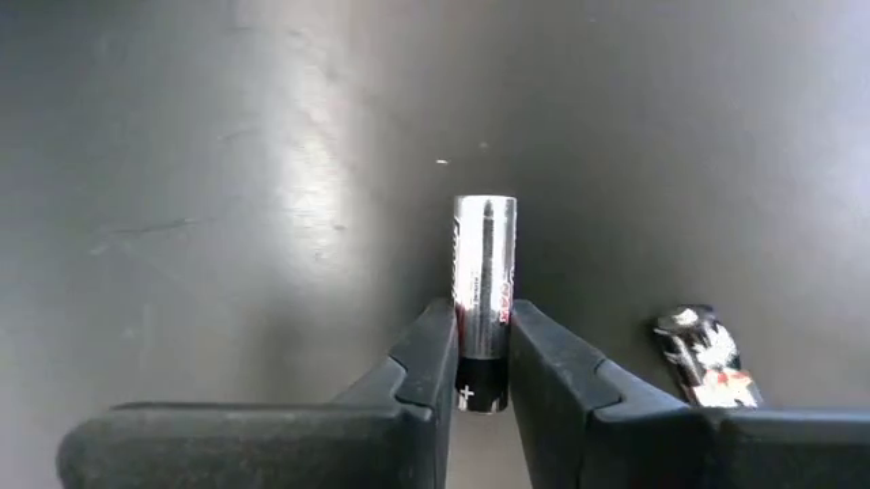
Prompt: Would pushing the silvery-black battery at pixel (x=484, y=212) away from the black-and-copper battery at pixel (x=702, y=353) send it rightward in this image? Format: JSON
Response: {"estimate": "no"}

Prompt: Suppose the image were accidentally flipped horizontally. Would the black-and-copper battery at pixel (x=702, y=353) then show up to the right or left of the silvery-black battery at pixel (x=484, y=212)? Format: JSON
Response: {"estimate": "left"}

